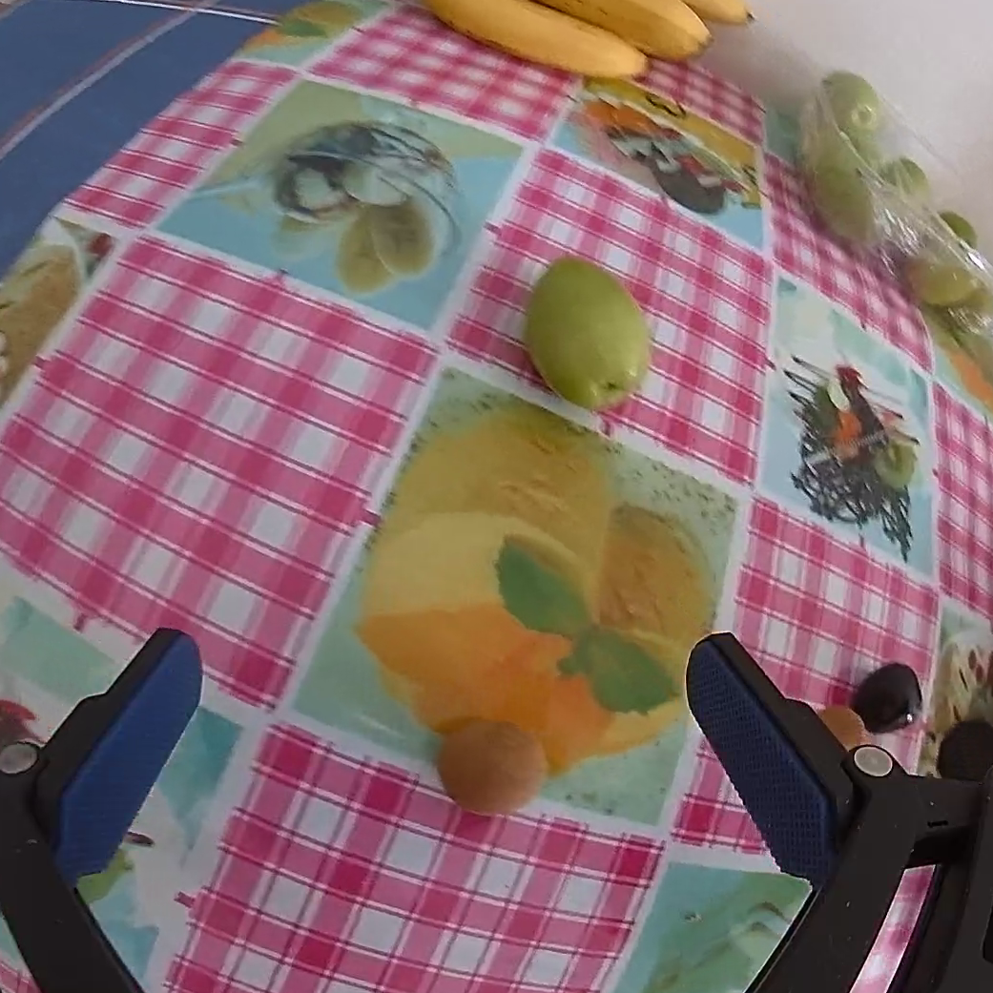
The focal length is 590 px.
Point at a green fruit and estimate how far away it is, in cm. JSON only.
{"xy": [585, 325], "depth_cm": 16.6}
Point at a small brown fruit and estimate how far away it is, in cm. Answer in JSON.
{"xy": [489, 765], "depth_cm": 12.8}
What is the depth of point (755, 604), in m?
0.18
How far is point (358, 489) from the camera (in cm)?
17.1
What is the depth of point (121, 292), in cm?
18.2
